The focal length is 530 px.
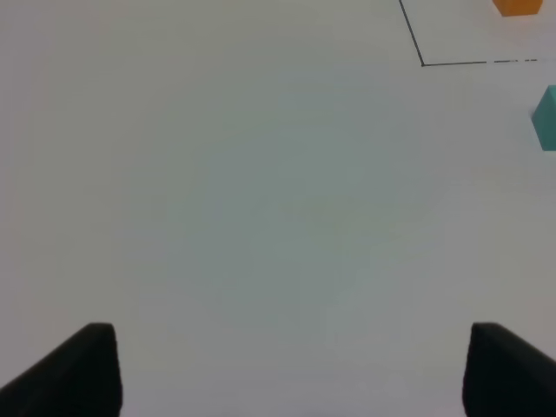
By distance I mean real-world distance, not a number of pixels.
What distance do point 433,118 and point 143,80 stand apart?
0.28 metres

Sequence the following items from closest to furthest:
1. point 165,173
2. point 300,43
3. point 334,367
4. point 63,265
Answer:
point 334,367
point 63,265
point 165,173
point 300,43

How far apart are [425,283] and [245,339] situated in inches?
5.19

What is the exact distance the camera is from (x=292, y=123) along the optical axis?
19.01 inches

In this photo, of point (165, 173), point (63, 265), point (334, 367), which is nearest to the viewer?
point (334, 367)

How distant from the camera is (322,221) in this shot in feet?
1.34

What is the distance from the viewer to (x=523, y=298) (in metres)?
0.36

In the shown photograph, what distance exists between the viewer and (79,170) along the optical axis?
44.6 centimetres

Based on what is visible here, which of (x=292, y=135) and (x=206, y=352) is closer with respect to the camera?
(x=206, y=352)

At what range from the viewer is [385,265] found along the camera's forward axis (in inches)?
15.09

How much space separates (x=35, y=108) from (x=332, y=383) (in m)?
0.37

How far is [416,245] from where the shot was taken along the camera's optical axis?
1.293 feet

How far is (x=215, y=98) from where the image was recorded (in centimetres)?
50.6

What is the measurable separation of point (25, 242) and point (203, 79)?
0.23 m

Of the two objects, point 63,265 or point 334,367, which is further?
point 63,265

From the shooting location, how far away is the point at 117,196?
0.43 m

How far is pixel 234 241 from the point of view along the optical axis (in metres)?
0.40

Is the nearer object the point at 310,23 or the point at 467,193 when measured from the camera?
the point at 467,193

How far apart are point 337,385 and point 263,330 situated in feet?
0.19

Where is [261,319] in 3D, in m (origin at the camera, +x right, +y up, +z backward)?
(-0.011, -0.077, -0.356)

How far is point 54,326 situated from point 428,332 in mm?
248

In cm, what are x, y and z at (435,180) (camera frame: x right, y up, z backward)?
(13.0, 2.1, -43.6)

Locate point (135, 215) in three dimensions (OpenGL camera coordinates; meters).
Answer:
(-0.110, -0.008, -0.415)
